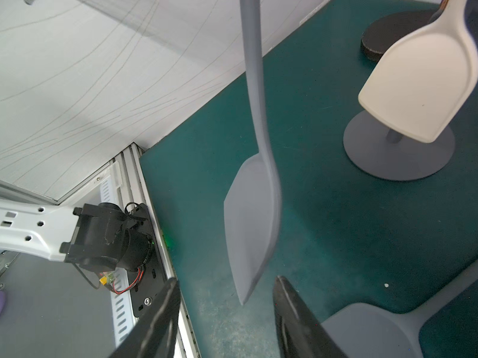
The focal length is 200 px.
Question: Would the hand remain short of the spatula at (422, 80) following a 13 inches forward move along its axis? Reply YES or NO.
Answer: NO

Question: What's the sideways correction so the jaws line up with the spatula at (422, 80)?
Answer: 7.9 inches right

